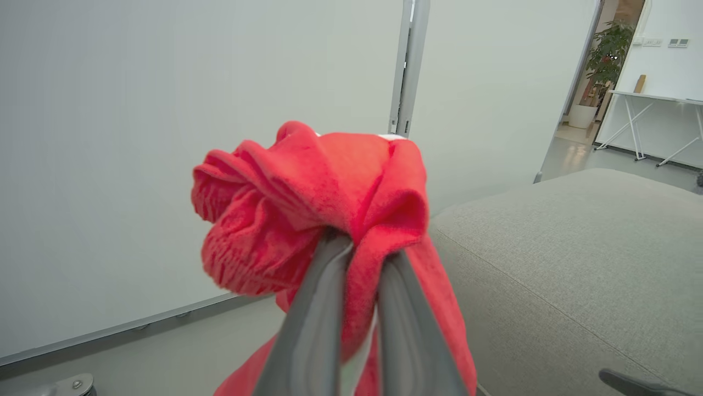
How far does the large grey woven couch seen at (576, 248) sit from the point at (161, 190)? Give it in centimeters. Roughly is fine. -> approximately 78 cm
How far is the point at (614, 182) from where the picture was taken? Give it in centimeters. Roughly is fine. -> approximately 84 cm
